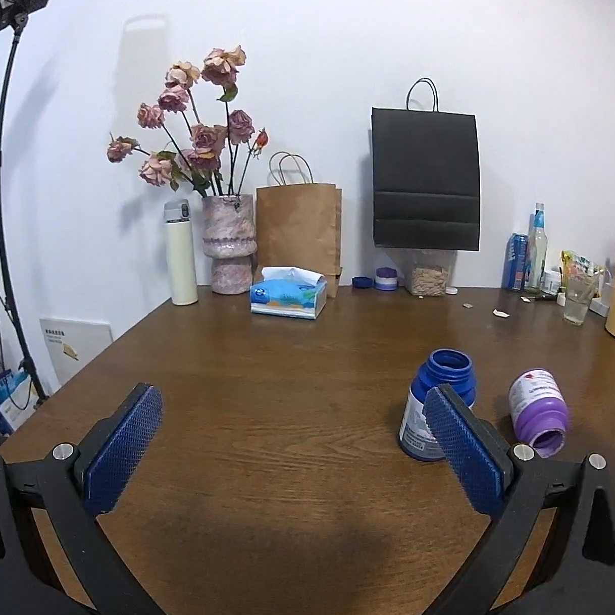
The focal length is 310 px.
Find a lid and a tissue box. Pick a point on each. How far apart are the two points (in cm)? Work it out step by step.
Lid: pixel (175, 211), depth ≈ 61.5 cm
Tissue box: pixel (285, 291), depth ≈ 59.6 cm
Difference in the image plane ≈ 29.0 cm
Depth difference = 61.5 - 59.6 = 1.9 cm
Distance = √(difference in the image plane² + depth difference²) = √(29.0² + 1.9²) = 29.1 cm
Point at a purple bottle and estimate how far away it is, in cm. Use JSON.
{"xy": [540, 416], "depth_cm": 20.7}
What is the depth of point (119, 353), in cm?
45.4
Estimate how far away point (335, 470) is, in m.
0.25
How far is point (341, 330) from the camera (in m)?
0.55
